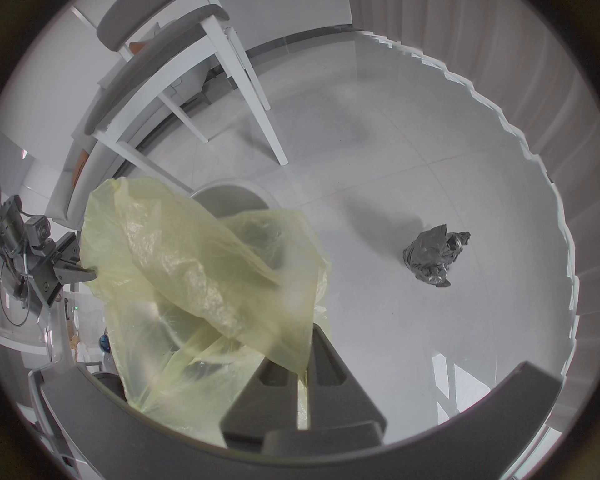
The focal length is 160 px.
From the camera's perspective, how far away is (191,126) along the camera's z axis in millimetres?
541

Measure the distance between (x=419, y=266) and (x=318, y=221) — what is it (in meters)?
0.247

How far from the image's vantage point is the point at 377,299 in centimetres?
32.5

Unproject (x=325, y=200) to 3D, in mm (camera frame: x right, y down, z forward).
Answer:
(66, -104, 412)

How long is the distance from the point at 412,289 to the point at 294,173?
17.01 inches

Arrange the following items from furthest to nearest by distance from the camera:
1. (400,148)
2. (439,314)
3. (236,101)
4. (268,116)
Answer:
(236,101) → (268,116) → (400,148) → (439,314)

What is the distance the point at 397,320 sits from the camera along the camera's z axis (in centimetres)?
30.2

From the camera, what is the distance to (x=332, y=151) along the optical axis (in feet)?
1.466

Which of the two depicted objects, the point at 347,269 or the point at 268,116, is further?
the point at 268,116

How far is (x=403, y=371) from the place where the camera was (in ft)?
0.867

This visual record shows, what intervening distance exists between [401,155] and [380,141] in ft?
0.261

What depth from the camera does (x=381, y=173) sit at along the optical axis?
1.280 ft

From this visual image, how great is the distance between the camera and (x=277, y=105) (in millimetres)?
585

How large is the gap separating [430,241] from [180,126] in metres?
1.464

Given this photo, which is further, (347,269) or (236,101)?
(236,101)

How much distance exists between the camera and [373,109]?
456mm

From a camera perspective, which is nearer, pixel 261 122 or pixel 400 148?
pixel 261 122

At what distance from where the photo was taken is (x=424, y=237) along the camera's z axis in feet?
0.688

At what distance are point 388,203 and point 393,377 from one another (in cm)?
41.8

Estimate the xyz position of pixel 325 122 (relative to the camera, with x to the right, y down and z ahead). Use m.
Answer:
(0.092, -0.411, 0.486)

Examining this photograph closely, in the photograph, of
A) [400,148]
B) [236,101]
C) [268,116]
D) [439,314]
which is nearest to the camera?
[439,314]

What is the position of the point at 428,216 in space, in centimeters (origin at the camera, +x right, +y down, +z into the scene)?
(31.8, -6.0, 33.3)

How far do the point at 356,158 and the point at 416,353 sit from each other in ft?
1.712
